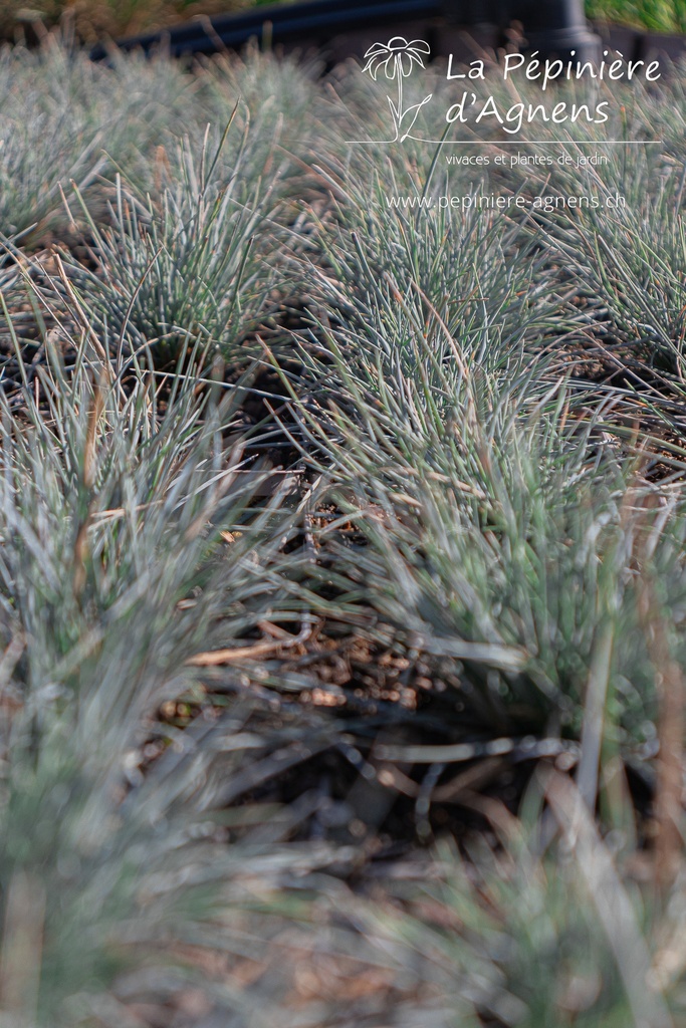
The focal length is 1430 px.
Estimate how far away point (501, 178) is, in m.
1.202
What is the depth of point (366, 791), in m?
0.734
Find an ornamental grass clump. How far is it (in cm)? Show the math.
Pixel: (181, 261)
Opposite edges: (104, 337), (259, 181)
Apparent size = √((259 - 104)² + (337 - 181)²) = 220 px
Physical size ≈ 15.0 cm
Depth = focal length × physical size / apparent size = 1430 × 15.0 / 220 = 97.5 cm
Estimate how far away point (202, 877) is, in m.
0.672
